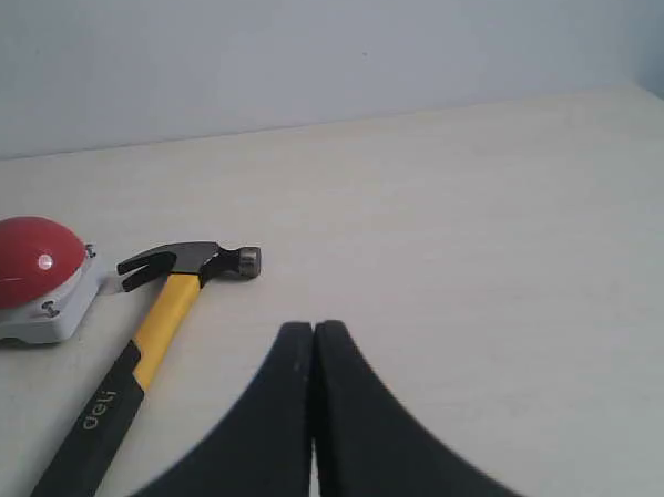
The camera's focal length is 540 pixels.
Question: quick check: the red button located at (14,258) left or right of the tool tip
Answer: Left

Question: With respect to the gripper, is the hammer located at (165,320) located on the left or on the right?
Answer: Left

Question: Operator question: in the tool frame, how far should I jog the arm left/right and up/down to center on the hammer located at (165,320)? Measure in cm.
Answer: 9 cm to the left, then 13 cm down

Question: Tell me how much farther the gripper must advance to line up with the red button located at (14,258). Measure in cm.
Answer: 24 cm

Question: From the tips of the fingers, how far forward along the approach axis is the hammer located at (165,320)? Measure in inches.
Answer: 9 in

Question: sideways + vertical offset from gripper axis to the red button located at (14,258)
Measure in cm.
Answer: 20 cm to the left, then 9 cm down

